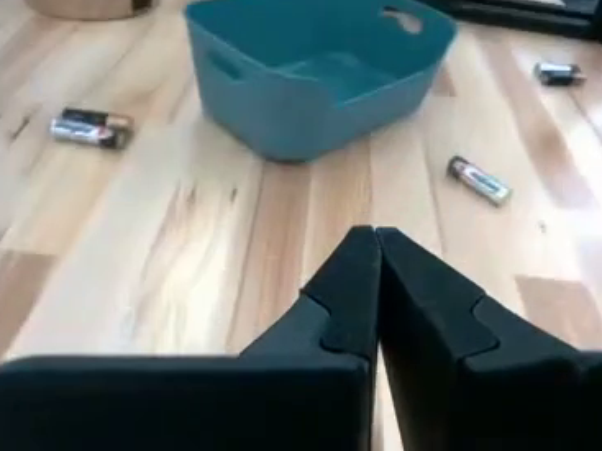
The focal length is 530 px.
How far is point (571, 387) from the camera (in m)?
0.035
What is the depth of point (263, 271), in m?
0.299
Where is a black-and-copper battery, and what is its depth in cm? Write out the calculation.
Location: (556, 74)
Edges: (535, 74), (583, 74)
Apparent span = 583 − 535 = 48 px
True span ≈ 5.2 cm
Distance from the camera = focal length × true span / apparent span = 530 × 5.2 / 48 = 57.4 cm
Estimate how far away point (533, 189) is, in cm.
40.1
